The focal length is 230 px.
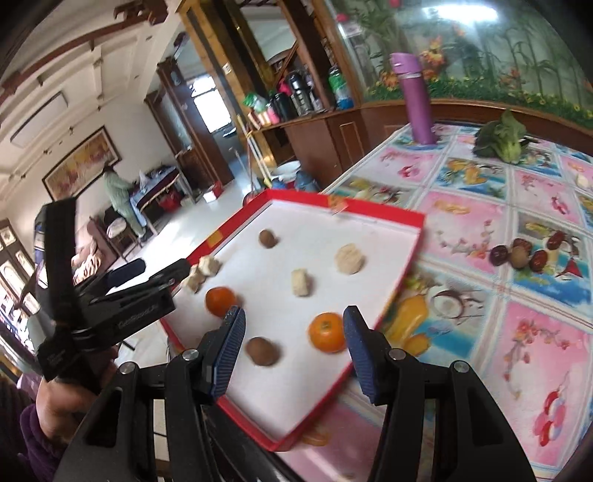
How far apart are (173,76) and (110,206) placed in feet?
8.725

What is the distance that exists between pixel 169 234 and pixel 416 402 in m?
3.336

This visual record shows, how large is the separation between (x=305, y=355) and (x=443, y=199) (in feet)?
0.898

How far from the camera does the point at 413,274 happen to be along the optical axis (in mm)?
206

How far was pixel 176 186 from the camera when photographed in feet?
11.954

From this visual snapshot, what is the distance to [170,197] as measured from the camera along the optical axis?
11.580ft

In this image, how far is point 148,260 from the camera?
2499mm

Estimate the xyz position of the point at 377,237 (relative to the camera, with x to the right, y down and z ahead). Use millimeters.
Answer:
(98, -16, 257)

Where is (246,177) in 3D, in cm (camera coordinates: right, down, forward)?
(-74.2, -114.7, 340.7)

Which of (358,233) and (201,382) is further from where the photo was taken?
(358,233)

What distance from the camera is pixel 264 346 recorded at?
0.178 m

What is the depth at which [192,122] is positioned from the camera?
9.556ft

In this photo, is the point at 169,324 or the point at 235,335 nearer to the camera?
the point at 235,335

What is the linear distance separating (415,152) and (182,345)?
0.538 meters

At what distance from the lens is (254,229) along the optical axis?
1.149 feet

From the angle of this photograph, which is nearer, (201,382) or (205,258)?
(201,382)

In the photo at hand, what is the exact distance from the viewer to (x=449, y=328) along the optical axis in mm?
150
